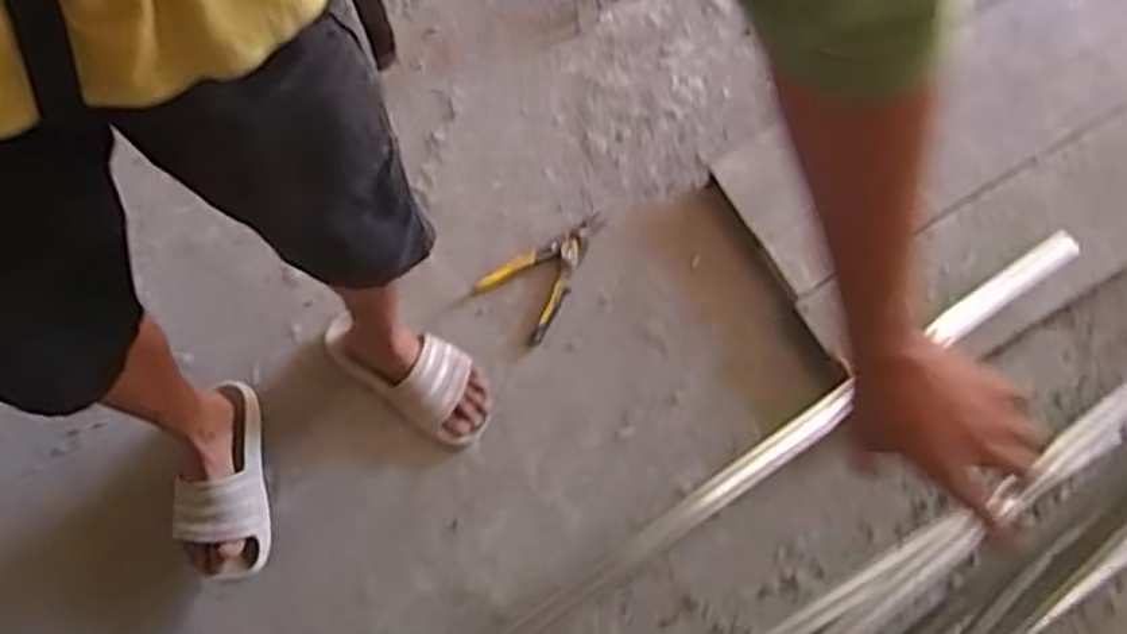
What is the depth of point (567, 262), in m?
1.24
